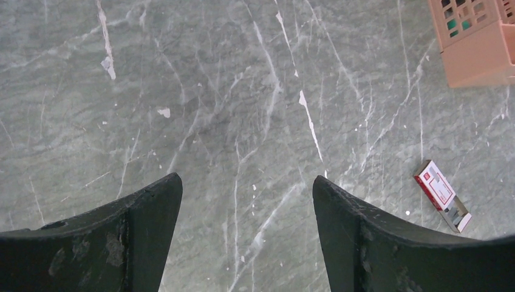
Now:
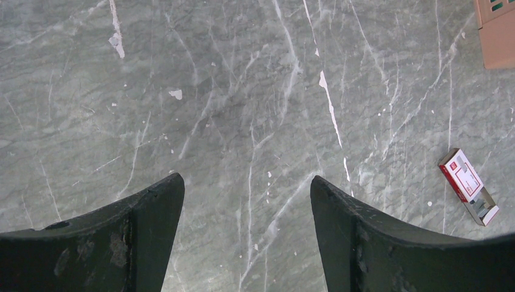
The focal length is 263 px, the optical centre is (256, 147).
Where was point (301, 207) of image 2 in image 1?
[285, 219]
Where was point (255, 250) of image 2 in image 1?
[242, 262]
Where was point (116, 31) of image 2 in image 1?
[108, 55]
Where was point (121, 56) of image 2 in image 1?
[113, 78]
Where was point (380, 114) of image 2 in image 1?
[357, 129]
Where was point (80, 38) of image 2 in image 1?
[74, 61]
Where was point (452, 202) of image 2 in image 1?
[428, 211]
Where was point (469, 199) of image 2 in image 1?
[444, 207]
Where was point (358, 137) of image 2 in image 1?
[337, 150]
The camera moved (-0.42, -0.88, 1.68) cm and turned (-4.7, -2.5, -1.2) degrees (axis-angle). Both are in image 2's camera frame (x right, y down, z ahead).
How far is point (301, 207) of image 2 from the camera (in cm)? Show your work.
In image 1: (285, 219)
Lens distortion: small
With the camera's turn undone = (285, 219) rotated by (4.7, 2.5, 1.2) degrees = (295, 197)
Shift in y = 197 − 207 = -10 px
Pixels from centre = 197 − 147 = 50 px
Depth = (focal length × move down − pixels from centre × move ahead) ÷ shift = (263 × (-0.88) − 50 × 1.68) ÷ (-10) = (-231.44 − 84) ÷ (-10) = -315.44 ÷ (-10) = 31.5 cm
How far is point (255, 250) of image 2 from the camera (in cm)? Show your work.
In image 1: (242, 262)
Lens distortion: small
With the camera's turn undone = (242, 262) rotated by (4.7, 2.5, 1.2) degrees = (252, 237)
Shift in y = 237 − 250 = -13 px
Pixels from centre = 237 − 147 = 90 px
Depth = (focal length × move down − pixels from centre × move ahead) ÷ shift = (263 × (-0.88) − 90 × 1.68) ÷ (-13) = (-231.44 − 151.2) ÷ (-13) = -382.64 ÷ (-13) = 29.4 cm
